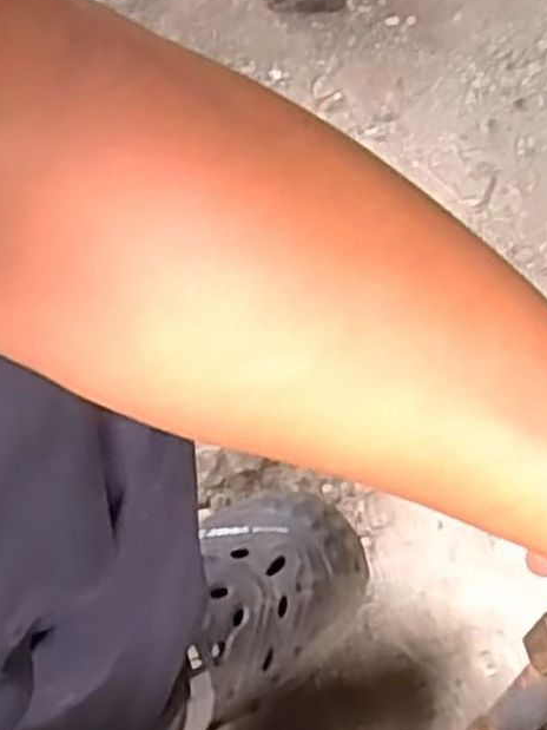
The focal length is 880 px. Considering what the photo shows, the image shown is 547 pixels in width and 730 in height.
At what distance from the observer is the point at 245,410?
0.188m

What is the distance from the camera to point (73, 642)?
1.096ft

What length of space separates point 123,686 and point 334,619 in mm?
200

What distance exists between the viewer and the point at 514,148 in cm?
80.4

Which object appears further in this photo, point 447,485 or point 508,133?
point 508,133

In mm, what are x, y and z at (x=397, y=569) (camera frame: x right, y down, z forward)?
(91, 145, 656)

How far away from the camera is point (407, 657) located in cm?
62.6

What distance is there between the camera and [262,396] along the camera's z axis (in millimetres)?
183

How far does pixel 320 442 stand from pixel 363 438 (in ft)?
0.033

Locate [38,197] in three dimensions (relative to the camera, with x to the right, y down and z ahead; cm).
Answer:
(-4.2, -3.0, 15.5)

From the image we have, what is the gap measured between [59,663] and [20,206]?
9.01 inches

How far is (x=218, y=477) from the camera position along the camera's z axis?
2.217ft

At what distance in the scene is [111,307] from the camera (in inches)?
6.54

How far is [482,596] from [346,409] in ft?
1.656

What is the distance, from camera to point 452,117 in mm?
823

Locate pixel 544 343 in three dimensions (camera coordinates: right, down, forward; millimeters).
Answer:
(64, -5, 205)

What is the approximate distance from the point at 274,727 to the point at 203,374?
0.488 meters

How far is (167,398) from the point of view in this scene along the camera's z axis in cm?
18.6

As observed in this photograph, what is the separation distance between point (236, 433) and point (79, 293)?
5.2cm
